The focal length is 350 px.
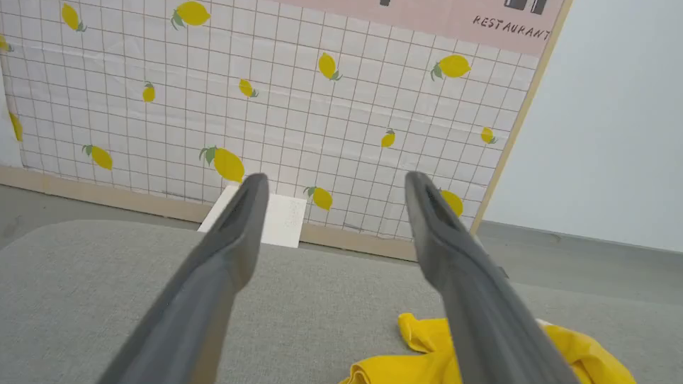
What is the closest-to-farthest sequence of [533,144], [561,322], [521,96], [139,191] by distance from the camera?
[561,322] → [521,96] → [139,191] → [533,144]

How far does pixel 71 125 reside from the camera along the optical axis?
0.826 m

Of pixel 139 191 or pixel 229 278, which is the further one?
pixel 139 191

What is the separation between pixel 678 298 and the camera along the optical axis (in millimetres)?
1111

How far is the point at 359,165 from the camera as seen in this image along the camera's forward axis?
89.0 centimetres

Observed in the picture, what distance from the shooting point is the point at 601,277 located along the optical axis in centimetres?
115.2

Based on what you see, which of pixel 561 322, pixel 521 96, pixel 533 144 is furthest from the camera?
pixel 533 144

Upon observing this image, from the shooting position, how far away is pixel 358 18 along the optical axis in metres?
0.718

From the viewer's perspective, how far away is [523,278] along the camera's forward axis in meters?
1.066

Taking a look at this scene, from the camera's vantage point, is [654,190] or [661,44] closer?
[661,44]

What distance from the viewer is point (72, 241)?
36.2 cm

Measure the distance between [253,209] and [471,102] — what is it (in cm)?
81.9

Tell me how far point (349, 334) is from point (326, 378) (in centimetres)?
5.1

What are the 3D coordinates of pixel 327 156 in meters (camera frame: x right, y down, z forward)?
(-0.035, -0.093, 0.877)

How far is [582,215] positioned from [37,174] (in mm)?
1692

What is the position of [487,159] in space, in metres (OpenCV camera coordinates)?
(0.367, -0.083, 0.886)

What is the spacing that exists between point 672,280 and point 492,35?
111.3cm

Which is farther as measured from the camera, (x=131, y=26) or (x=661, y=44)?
(x=661, y=44)

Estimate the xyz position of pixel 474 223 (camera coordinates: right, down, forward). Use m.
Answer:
(0.366, 0.084, 0.983)

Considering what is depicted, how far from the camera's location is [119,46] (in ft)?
2.400

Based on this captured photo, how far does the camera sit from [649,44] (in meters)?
0.928

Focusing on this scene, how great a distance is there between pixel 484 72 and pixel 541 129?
39.4 centimetres

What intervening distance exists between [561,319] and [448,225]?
0.420m
